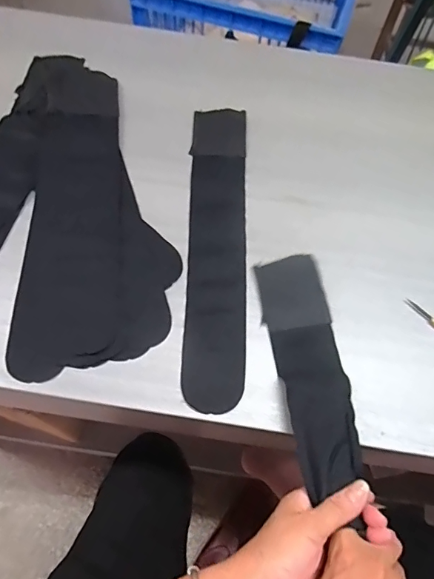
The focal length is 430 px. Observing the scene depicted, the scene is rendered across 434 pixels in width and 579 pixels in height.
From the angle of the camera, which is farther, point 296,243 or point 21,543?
point 21,543

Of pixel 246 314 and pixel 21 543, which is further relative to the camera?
pixel 21 543

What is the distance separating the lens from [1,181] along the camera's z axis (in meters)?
0.537

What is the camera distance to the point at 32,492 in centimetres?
103.2

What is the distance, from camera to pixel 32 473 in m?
1.049

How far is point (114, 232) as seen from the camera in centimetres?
50.9

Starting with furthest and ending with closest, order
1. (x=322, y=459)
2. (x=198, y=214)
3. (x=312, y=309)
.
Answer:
(x=198, y=214) > (x=312, y=309) > (x=322, y=459)

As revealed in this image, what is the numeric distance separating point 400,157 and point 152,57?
39.1 cm

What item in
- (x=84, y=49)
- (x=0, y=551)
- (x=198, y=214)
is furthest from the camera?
(x=0, y=551)

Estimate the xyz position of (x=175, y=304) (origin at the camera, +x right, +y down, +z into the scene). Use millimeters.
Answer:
(-46, 17, 483)

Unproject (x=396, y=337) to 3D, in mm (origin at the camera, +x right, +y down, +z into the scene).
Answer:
(198, 53, 475)

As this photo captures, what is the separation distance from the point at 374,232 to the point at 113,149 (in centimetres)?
35.5

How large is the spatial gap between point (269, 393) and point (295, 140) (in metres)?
0.365

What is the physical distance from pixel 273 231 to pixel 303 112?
22.0cm

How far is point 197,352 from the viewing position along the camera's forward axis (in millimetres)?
461

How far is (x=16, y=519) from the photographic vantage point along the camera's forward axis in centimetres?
100.3

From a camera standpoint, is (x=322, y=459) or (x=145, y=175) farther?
(x=145, y=175)

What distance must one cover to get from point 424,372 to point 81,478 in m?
0.913

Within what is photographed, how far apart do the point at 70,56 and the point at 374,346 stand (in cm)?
60.5

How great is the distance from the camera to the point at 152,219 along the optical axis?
1.752 ft

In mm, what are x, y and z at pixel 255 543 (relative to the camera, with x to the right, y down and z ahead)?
(30, 197, 335)

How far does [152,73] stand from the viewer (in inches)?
25.59

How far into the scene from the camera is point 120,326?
462 mm
